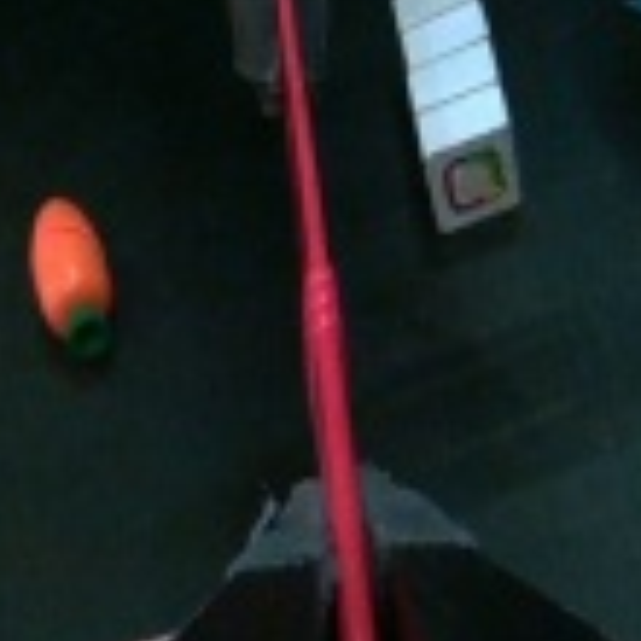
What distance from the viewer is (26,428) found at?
1.488ft

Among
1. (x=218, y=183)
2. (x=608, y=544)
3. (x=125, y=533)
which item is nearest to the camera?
(x=608, y=544)

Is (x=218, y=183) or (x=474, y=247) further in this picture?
(x=218, y=183)

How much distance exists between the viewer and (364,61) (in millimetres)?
512

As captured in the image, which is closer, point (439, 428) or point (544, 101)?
point (439, 428)

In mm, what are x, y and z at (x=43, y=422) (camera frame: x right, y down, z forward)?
(-137, 38, 451)

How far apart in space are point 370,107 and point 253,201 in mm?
72

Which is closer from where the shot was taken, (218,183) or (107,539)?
(107,539)

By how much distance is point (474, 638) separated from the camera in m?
0.092

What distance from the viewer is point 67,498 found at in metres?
0.421

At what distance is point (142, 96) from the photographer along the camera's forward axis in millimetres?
564

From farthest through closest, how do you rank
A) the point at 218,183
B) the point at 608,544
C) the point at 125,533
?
the point at 218,183
the point at 125,533
the point at 608,544

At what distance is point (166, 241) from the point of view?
1.603ft

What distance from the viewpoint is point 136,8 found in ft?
2.018

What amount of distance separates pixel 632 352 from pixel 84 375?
26.0 cm

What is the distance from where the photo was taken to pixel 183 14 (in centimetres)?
59.4

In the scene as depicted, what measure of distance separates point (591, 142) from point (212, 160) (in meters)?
0.202

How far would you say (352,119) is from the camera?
1.605ft

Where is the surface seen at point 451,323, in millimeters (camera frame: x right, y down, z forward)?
(57, 1, 401)

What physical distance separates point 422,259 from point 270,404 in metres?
0.086

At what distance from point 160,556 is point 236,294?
0.363 ft

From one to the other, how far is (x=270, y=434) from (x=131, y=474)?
68mm

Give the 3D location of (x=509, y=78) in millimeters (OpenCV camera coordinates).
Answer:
(94, -90, 467)
